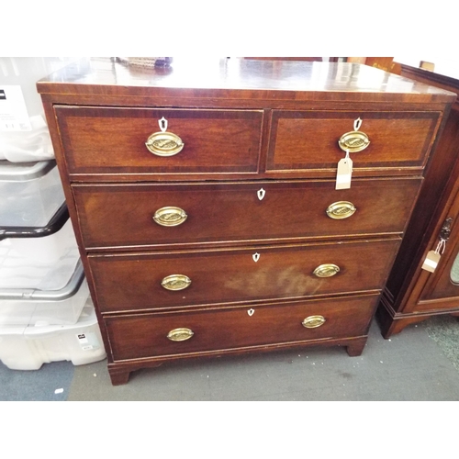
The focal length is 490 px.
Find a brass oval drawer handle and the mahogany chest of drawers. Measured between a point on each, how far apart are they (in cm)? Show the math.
Brass oval drawer handle: pixel (164, 141), depth: about 116.1 cm
Mahogany chest of drawers: pixel (236, 198), depth: about 127.5 cm
Gap in the image plane: about 21.5 cm
Depth gap = 127.5 - 116.1 = 11.4 cm
Total distance = sqrt(gap in the image plane^2 + depth gap^2) = sqrt(21.5^2 + 11.4^2) = 24.3 cm
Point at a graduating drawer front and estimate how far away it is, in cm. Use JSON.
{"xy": [240, 211], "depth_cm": 129.9}
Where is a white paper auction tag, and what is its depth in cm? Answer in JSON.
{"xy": [344, 173], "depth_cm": 127.3}
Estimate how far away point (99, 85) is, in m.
1.091
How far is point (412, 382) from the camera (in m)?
1.697
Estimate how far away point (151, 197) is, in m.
1.234
